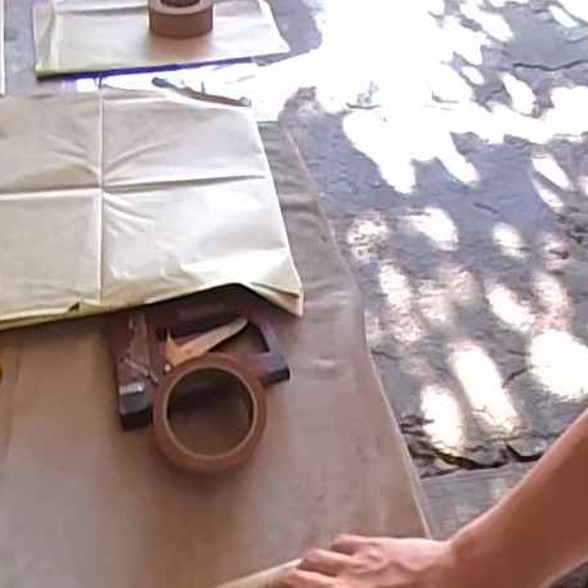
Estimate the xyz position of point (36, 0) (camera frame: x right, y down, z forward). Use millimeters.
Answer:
(-490, -557, 1332)

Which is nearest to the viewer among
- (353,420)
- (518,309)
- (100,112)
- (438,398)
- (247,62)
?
(353,420)

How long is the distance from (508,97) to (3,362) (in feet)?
7.65

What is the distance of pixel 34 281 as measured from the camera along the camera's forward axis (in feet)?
2.53

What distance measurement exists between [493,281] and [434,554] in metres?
1.52

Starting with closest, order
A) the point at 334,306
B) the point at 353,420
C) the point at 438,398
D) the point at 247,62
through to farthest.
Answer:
the point at 353,420, the point at 334,306, the point at 247,62, the point at 438,398

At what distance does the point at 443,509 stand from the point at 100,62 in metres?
1.04

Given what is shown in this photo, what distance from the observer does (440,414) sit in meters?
1.65

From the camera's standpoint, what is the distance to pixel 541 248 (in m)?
2.06

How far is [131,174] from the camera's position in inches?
36.08

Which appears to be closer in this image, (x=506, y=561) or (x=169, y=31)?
(x=506, y=561)

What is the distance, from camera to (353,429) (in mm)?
697

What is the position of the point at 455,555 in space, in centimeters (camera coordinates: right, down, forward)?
(10.2, 16.5, 49.7)

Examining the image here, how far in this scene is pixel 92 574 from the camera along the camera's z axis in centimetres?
59.1

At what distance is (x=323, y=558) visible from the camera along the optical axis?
54.4 cm

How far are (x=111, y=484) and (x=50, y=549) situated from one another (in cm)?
6.9

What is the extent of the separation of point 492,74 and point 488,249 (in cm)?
99.5

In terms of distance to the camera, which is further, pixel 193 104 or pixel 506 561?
pixel 193 104

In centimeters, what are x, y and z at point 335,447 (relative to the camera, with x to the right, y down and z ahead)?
(3.7, 13.7, 68.7)

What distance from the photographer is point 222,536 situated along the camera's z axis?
2.048ft

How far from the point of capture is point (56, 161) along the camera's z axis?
3.029ft

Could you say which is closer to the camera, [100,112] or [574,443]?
[574,443]

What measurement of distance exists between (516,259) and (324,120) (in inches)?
31.98
